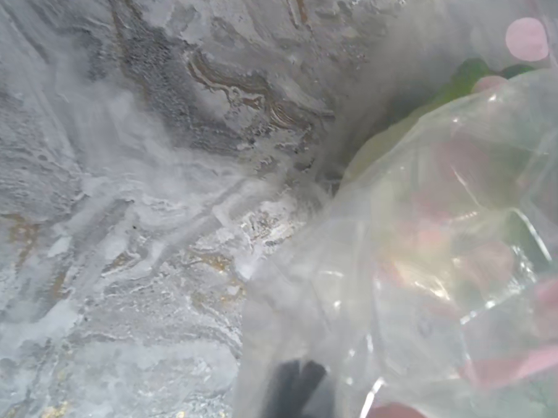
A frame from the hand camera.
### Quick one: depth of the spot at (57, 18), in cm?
Maybe 21.6 centimeters.

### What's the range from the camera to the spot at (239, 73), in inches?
Estimated at 10.1 inches.

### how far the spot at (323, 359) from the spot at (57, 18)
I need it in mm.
212 millimeters

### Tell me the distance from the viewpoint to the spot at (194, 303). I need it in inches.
Approximately 9.4 inches.

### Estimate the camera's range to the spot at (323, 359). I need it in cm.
I'd say 20.7 centimeters.

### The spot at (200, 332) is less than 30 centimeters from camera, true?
yes

